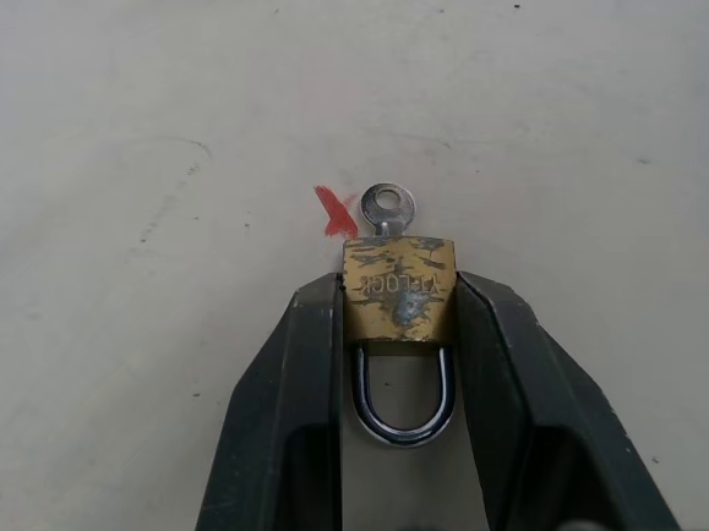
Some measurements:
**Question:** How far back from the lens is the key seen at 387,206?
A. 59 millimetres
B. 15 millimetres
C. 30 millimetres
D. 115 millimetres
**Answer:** D

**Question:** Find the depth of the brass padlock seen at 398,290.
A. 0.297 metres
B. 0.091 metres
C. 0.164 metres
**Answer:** B

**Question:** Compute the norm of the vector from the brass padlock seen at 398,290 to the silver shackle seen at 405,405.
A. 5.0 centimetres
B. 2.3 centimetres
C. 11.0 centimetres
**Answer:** B

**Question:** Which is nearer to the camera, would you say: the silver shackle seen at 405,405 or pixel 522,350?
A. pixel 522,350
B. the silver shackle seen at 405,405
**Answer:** A

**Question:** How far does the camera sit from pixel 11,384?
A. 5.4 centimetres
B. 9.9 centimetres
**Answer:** B

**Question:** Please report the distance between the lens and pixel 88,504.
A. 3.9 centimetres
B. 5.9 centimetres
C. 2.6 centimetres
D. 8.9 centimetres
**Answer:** D

